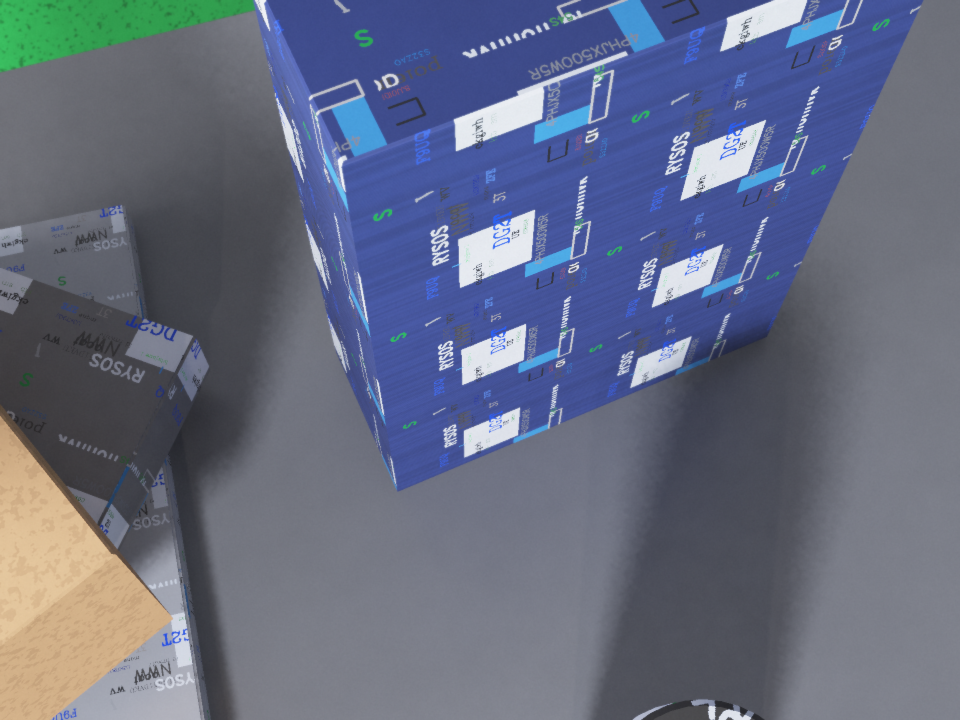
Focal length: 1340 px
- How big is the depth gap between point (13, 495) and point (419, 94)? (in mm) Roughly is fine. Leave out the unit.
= 72
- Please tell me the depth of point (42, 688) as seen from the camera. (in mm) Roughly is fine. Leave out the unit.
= 402
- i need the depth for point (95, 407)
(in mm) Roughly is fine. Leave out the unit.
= 471
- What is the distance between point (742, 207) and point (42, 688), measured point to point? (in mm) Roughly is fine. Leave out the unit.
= 257
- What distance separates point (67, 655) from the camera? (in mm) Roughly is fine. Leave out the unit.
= 397
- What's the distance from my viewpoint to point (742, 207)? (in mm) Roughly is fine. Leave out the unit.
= 409
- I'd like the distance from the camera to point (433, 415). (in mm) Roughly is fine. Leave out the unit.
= 451
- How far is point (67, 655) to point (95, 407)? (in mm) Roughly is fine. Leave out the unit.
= 103
